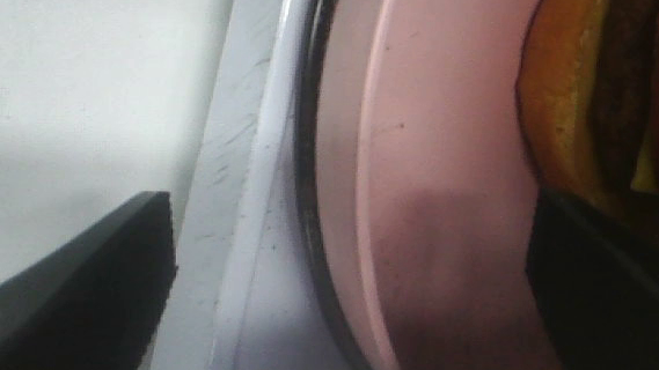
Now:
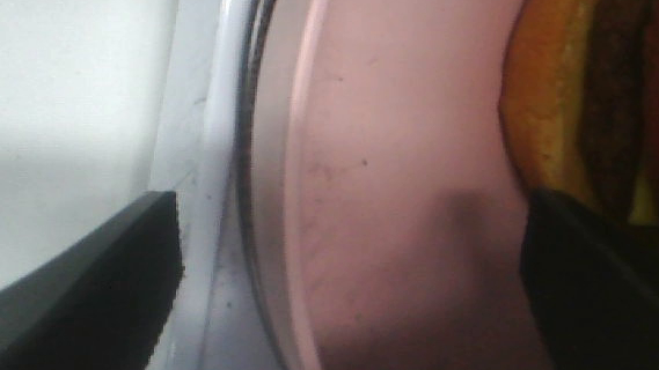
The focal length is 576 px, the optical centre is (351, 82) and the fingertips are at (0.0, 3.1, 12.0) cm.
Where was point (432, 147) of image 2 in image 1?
[458, 118]
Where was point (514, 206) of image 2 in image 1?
[524, 179]
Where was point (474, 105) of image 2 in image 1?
[495, 83]
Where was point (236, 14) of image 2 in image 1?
out of view
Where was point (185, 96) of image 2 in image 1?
[246, 60]
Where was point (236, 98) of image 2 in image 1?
[299, 58]
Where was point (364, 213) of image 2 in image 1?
[399, 171]
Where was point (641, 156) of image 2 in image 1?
[645, 130]
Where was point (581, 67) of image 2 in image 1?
[596, 50]
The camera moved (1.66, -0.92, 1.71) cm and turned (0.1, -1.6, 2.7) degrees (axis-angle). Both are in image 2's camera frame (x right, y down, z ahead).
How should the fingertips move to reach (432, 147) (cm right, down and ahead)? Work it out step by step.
In image 1: (458, 118)
Lens distortion: small
With the camera's turn undone = (458, 118) rotated by (-0.1, 1.6, -2.7) degrees = (476, 114)
Shift in x = 476 - 432 = 44 px
Pixels from centre = 476 - 351 = 125 px
Depth = (focal length * move right - pixels from centre * move ahead) / shift = (576 * 1.66 - 125 * 1.71) / 44 = (956.16 - 213.75) / 44 = 742.41 / 44 = 16.9 cm
Right of the camera = (x - centre x) * depth / focal length = (432 - 351) * 16.9 / 576 = 2.4 cm
Down from the camera = (y - centre y) * depth / focal length = (147 - 82) * 16.9 / 576 = 1.9 cm
From the fingertips = (right, down, depth) - fingertips = (2.4, 1.9, 16.9) - (0.0, 3.1, 12.0) = (2.4, -1.2, 4.9) cm
Is that point where the fingertips would close? no
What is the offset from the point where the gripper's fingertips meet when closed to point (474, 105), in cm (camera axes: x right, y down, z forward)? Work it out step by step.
In image 1: (495, 83)
Lens distortion: small
With the camera's turn undone = (495, 83) rotated by (-0.1, 1.6, -2.7) degrees = (512, 77)
Shift in x = 512 - 474 = 38 px
Pixels from centre = 512 - 351 = 161 px
Depth = (focal length * move right - pixels from centre * move ahead) / shift = (576 * 1.66 - 161 * 1.71) / 38 = (956.16 - 275.31) / 38 = 680.85 / 38 = 17.9 cm
Right of the camera = (x - centre x) * depth / focal length = (474 - 351) * 17.9 / 576 = 3.8 cm
Down from the camera = (y - centre y) * depth / focal length = (105 - 82) * 17.9 / 576 = 0.7 cm
From the fingertips = (right, down, depth) - fingertips = (3.8, 0.7, 17.9) - (0.0, 3.1, 12.0) = (3.8, -2.4, 5.9) cm
Is that point where the fingertips would close? no
